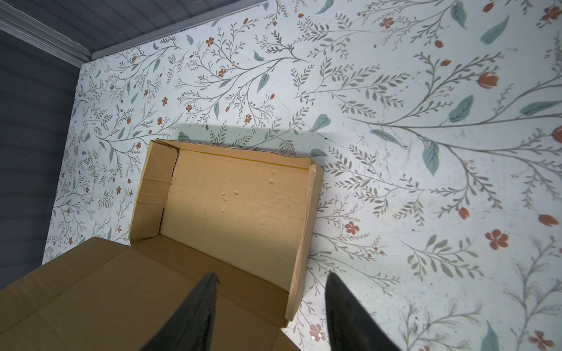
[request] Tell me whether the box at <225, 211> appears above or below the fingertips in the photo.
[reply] Above
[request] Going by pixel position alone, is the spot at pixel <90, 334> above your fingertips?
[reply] No
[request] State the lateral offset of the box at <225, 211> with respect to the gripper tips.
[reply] 6.9 centimeters left
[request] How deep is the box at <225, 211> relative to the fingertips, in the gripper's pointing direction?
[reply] Approx. 19.4 centimeters
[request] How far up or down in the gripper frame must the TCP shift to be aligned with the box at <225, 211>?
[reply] 10.9 centimeters down
